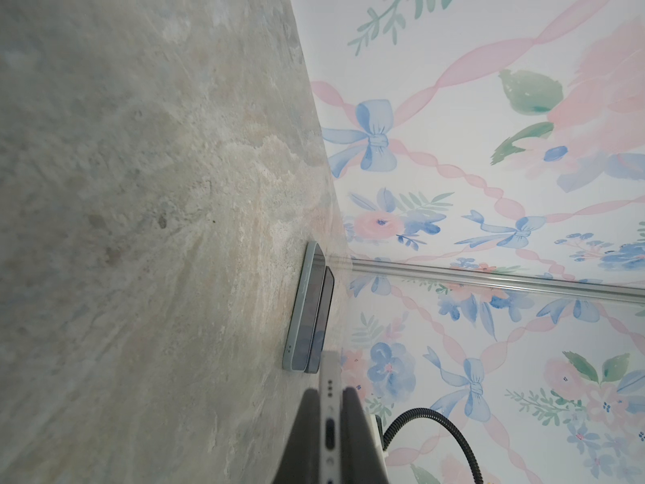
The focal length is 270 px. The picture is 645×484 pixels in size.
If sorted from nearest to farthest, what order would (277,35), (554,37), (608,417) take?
(277,35) < (554,37) < (608,417)

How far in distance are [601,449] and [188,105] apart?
3.320 feet

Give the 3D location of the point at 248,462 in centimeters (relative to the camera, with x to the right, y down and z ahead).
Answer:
(-6.4, 18.0, 23.4)

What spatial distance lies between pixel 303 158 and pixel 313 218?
0.085 meters

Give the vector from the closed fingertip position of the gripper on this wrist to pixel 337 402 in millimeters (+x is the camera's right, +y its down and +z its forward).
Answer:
(4, -7, -10)

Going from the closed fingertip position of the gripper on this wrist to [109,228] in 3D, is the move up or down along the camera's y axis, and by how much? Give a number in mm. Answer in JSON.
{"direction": "up", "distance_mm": 58}

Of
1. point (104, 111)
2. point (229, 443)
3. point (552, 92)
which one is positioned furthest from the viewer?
point (552, 92)

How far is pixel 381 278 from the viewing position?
0.869 m

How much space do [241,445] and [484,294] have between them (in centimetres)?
79.7

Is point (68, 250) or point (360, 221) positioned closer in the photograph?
point (68, 250)

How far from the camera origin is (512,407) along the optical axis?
677 millimetres

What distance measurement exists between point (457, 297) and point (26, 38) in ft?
2.960

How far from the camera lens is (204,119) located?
150 millimetres

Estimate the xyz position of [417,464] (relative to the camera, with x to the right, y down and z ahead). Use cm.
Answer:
(24.0, 52.7, 66.9)

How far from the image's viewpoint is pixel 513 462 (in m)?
0.636

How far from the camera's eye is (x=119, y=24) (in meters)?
0.103

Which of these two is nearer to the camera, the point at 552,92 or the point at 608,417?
the point at 552,92

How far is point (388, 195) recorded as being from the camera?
544 mm

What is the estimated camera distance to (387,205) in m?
0.576

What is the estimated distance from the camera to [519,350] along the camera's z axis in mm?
724

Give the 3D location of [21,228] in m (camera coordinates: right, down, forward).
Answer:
(-0.087, -0.004, 0.080)

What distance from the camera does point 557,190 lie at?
1.480ft

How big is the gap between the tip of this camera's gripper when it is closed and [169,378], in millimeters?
92

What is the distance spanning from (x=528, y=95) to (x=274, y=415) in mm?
450

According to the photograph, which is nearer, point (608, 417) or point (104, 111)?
point (104, 111)

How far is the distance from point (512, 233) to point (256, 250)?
597mm

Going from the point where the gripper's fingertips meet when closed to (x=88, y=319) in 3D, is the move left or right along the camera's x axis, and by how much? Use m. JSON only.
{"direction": "left", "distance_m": 0.086}
